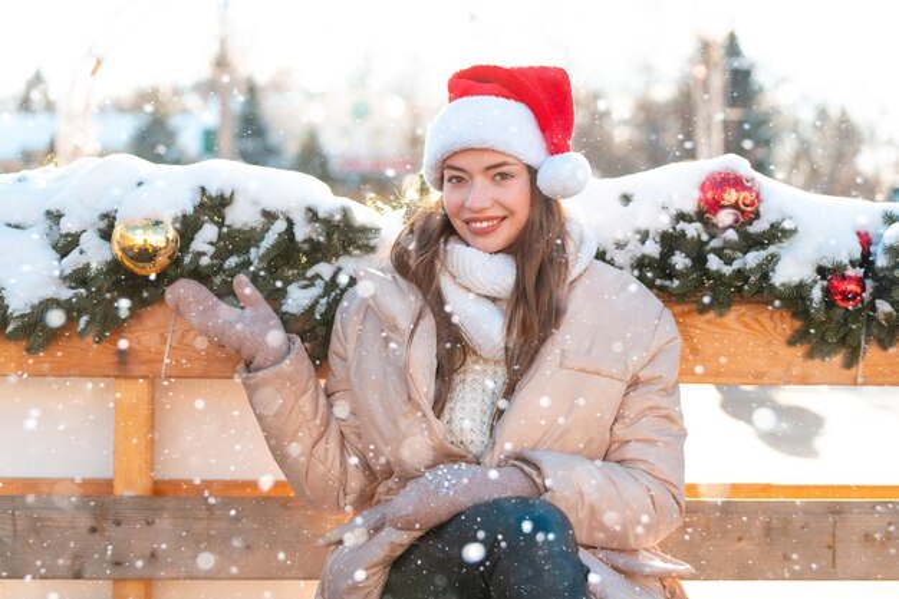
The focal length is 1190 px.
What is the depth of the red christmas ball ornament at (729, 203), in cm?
335.4
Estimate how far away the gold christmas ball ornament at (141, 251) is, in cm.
321.1
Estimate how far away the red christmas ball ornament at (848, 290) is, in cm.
330.1
